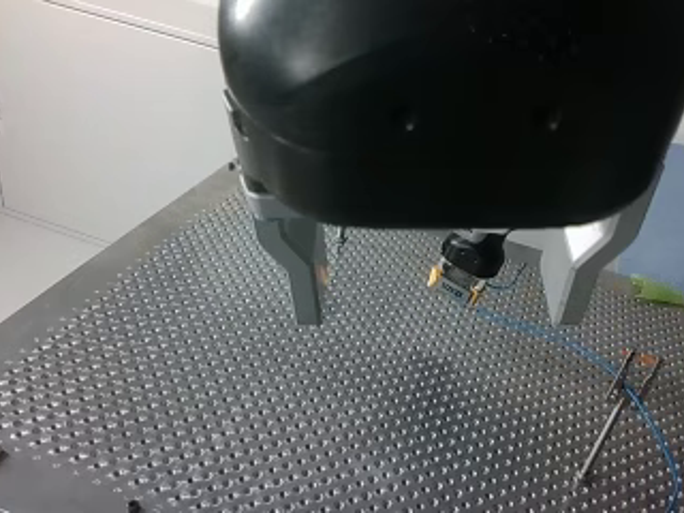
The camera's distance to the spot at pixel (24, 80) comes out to 180.1 centimeters.
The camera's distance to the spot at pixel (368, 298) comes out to 86.2 centimeters.
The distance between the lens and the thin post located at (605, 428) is 61.1 centimeters.
